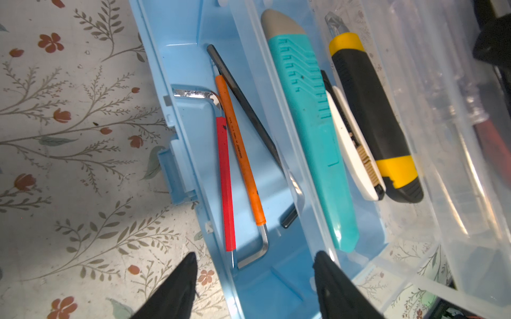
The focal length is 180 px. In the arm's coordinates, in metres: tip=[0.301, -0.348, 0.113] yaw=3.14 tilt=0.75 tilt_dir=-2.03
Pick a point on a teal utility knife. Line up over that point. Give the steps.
Teal utility knife: at (299, 71)
Going straight down, the gripper lands at: (217, 231)
Gap right in the picture ≈ 0.028 m
Gap up in the picture ≈ 0.106 m
Picture right, in the arm's axes = (cos(yaw), sin(yaw)) = (cos(3.14), sin(3.14)) = (-1.000, 0.002)
Picture up, in the arm's axes = (-sin(yaw), cos(yaw)) = (-0.002, -1.000)
Move = gap right × picture right + gap up × picture up = 0.028 × (-1.000, 0.002) + 0.106 × (-0.002, -1.000) = (-0.028, -0.106) m
Target = tip + move = (0.301, -0.348) + (-0.028, -0.106) = (0.273, -0.454) m
Distance to move = √((-0.028)² + (-0.106)²) = 0.110 m
Already lined up (within 0.02 m)? 0.110 ≥ 0.02, so no
